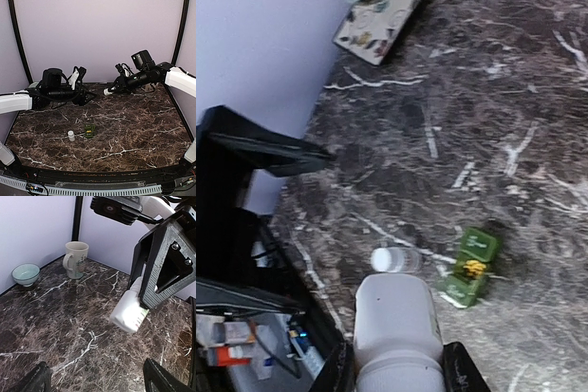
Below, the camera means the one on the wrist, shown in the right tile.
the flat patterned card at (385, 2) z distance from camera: 22.1 in
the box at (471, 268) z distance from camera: 14.0 in
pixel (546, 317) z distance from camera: 11.5 in
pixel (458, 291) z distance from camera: 13.5 in
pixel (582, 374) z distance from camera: 9.8 in
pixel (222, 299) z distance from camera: 5.3 in
